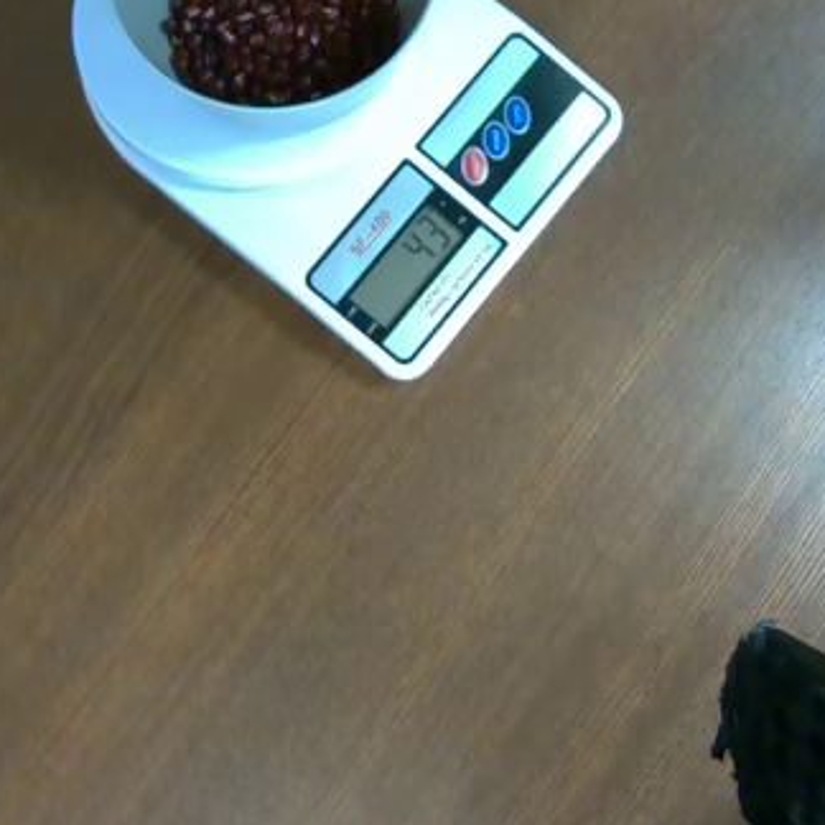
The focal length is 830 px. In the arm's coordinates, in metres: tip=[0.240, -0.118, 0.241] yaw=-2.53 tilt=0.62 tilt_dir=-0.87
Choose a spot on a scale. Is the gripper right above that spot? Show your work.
Scale: at (383, 207)
Going straight down, the gripper lands at: (386, 552)
Gap right in the image ≈ -0.002 m
Gap up in the image ≈ 0.140 m
Image right, in the arm's axes = (cos(yaw), sin(yaw)) = (cos(-2.53), sin(-2.53)) = (-0.819, -0.574)
Image up, in the arm's axes = (-sin(yaw), cos(yaw)) = (0.574, -0.819)
Move = gap right × image right + gap up × image up = -0.002 × (-0.819, -0.574) + 0.140 × (0.574, -0.819) = (0.082, -0.114) m
Goal = tip + move = (0.240, -0.118) + (0.082, -0.114) = (0.322, -0.232) m
Length of the move = √(0.082² + (-0.114)²) = 0.140 m
Lined up (within 0.02 m)? 0.140 ≥ 0.02, so no
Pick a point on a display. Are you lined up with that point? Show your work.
Display: at (411, 260)
Going straight down, the gripper lands at: (386, 552)
Gap right in the image ≈ 0.010 m
Gap up in the image ≈ 0.119 m
Image right, in the arm's axes = (cos(yaw), sin(yaw)) = (cos(-2.53), sin(-2.53)) = (-0.819, -0.574)
Image up, in the arm's axes = (-sin(yaw), cos(yaw)) = (0.574, -0.819)
Move = gap right × image right + gap up × image up = 0.010 × (-0.819, -0.574) + 0.119 × (0.574, -0.819) = (0.060, -0.103) m
Goal = tip + move = (0.240, -0.118) + (0.060, -0.103) = (0.300, -0.221) m
Length of the move = √(0.060² + (-0.103)²) = 0.119 m
Lined up (within 0.02 m)? 0.119 ≥ 0.02, so no
